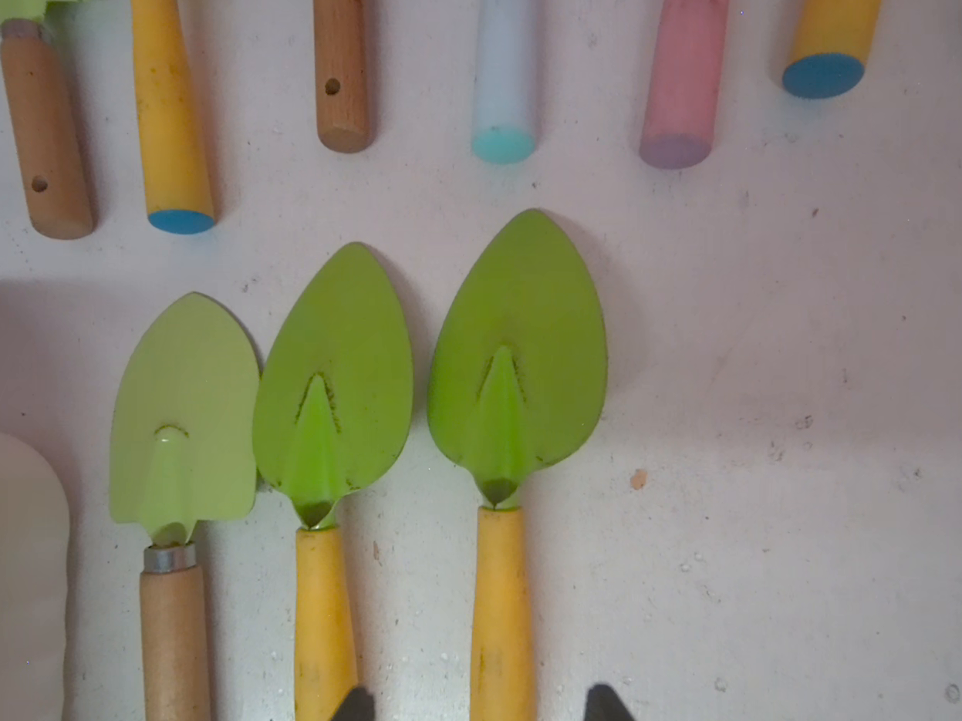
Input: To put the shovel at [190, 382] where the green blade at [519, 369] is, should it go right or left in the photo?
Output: right
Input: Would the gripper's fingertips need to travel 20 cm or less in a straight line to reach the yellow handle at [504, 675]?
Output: Yes
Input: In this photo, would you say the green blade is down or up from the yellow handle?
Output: up
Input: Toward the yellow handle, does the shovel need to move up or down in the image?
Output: down
